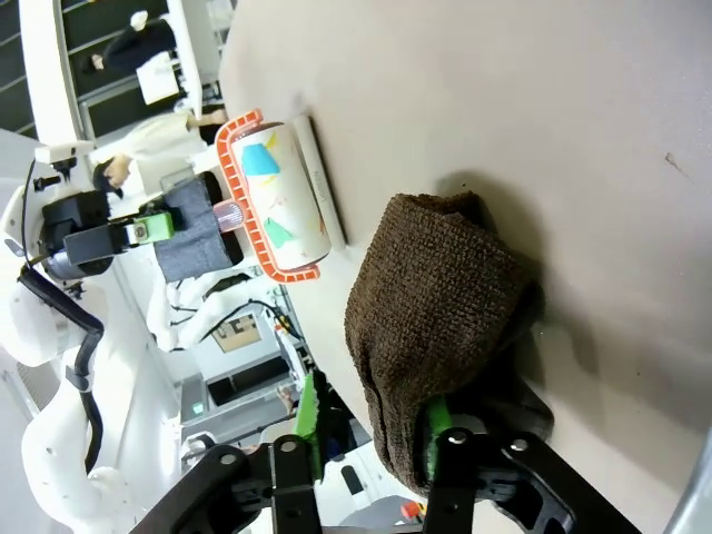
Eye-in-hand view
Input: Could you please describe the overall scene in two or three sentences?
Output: A gripper with black and green fingers is at a crumpled dark brown cloth on a pale tabletop. Nearby are a white cylindrical object with colourful patches and an orange-red rack-like item along its side. In the background there are white robot arms, another gripper, a dark grey cloth and people in a lab-like room.
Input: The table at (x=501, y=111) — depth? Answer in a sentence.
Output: The depth is 0.121 m.
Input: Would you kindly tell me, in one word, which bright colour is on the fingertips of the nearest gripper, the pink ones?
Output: Green
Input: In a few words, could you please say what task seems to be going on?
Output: Picking up or handling a cloth.
